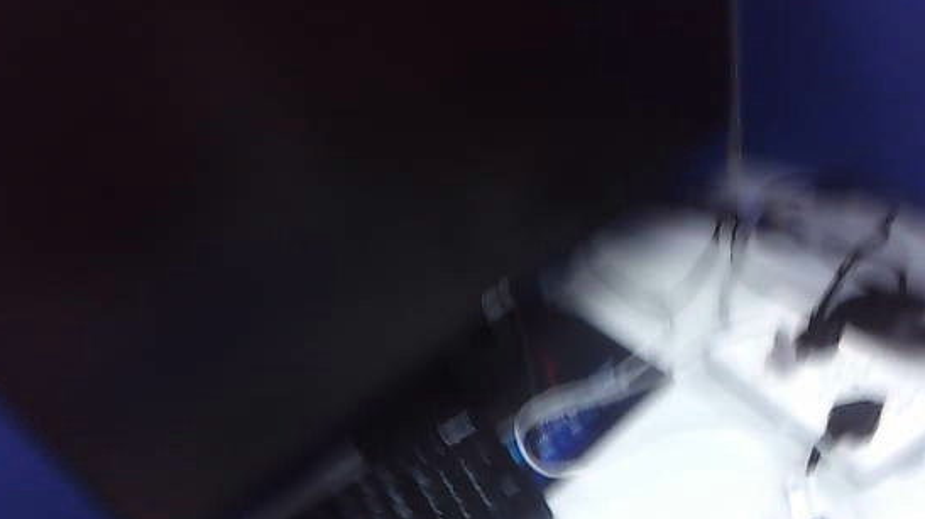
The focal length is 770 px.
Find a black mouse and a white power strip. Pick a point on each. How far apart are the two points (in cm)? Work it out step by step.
Black mouse: at (905, 320), depth ~ 65.3 cm
White power strip: at (800, 391), depth ~ 62.8 cm
Offset in the image plane ~ 11.4 cm
Depth offset = 65.3 - 62.8 = 2.5 cm
Total distance = sqrt(offset in the image plane**2 + depth offset**2) = sqrt(11.4**2 + 2.5**2) = 11.7 cm
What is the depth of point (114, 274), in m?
0.404
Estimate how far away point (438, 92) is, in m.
0.485
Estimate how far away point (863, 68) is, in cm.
83.6
